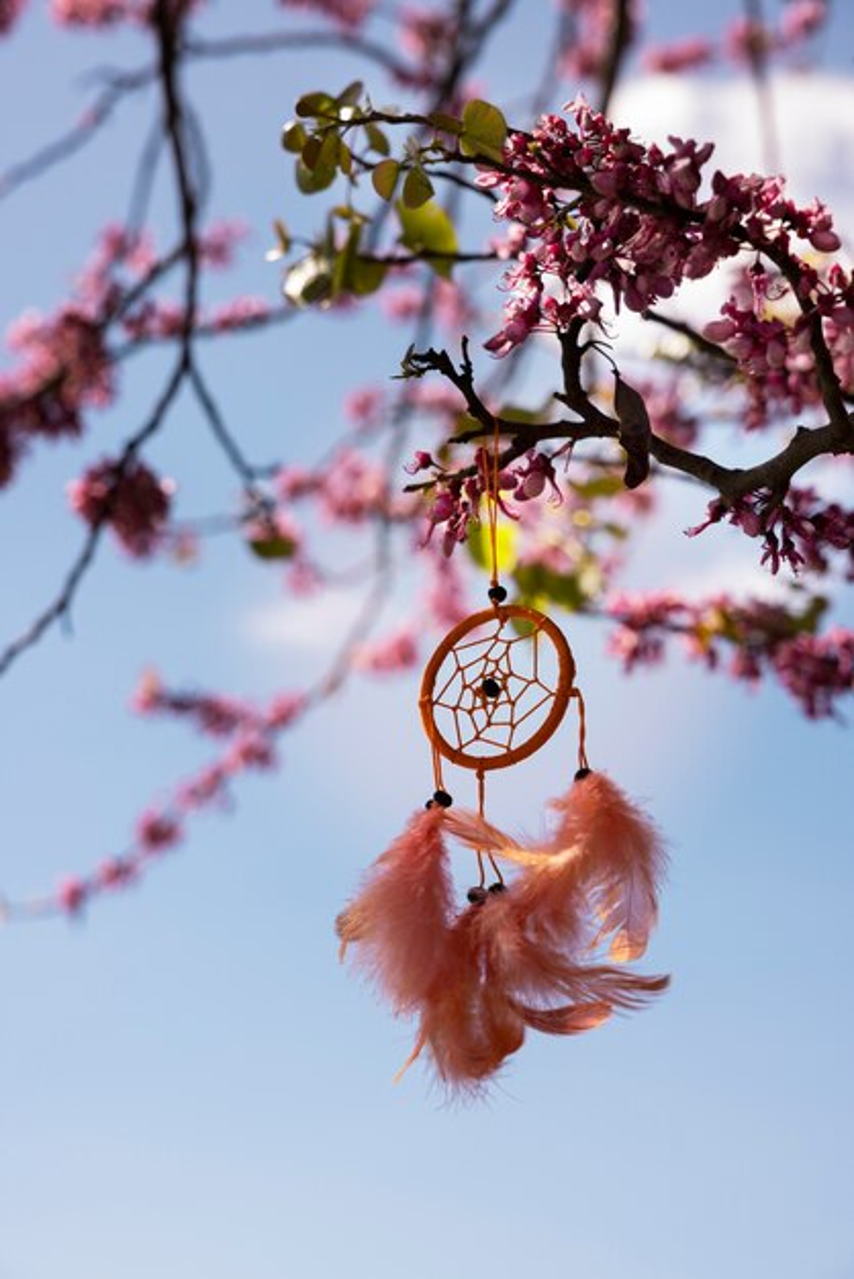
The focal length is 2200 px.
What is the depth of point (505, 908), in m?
0.778
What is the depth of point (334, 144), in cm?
82.7
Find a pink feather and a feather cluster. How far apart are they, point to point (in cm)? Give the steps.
Pink feather: at (403, 914), depth ≈ 78.2 cm
Feather cluster: at (509, 930), depth ≈ 77.0 cm
Gap in the image plane ≈ 3.8 cm
Depth gap = 78.2 - 77.0 = 1.2 cm
Total distance = sqrt(gap in the image plane^2 + depth gap^2) = sqrt(3.8^2 + 1.2^2) = 4.0 cm
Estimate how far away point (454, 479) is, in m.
0.785
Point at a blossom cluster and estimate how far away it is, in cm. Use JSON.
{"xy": [626, 221], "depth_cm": 74.4}
